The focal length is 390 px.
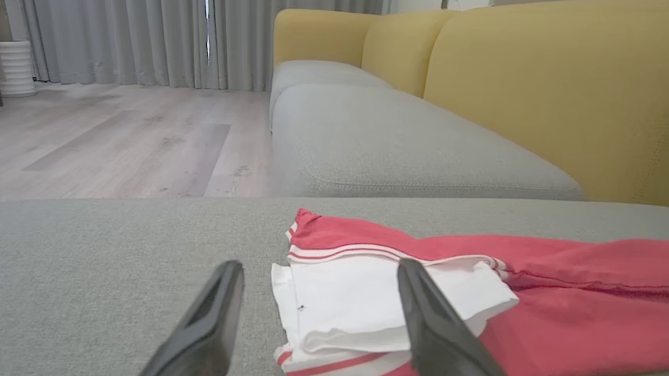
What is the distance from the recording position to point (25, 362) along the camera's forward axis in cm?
19.2

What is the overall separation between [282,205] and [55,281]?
0.227m

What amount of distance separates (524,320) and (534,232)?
0.173m

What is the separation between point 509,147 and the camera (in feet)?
2.789

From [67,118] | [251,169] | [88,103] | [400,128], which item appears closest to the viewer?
[400,128]

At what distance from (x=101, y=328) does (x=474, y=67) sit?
1292 mm

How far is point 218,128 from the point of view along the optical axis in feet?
7.437

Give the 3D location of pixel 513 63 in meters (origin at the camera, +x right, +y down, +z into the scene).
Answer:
(0.472, -0.328, 1.087)

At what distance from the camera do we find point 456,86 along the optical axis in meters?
1.397

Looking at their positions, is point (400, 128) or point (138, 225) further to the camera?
point (400, 128)

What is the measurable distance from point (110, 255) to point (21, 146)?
188.1 centimetres

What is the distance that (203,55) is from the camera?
11.400ft

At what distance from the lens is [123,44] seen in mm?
3352

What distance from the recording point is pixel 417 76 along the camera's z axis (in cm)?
174.8

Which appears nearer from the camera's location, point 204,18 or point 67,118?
point 67,118

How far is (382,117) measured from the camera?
0.966 meters

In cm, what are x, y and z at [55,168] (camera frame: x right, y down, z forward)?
(-109.6, -8.0, 148.1)

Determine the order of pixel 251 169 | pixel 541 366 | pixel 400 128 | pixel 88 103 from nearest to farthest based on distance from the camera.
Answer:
pixel 541 366
pixel 400 128
pixel 251 169
pixel 88 103

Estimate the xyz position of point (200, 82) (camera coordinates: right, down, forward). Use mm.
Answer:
(-1198, -939, 3546)

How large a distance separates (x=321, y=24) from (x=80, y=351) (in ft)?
8.951

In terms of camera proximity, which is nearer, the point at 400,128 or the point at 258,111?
the point at 400,128

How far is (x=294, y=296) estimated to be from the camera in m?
0.254

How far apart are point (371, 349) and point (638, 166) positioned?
2.417ft
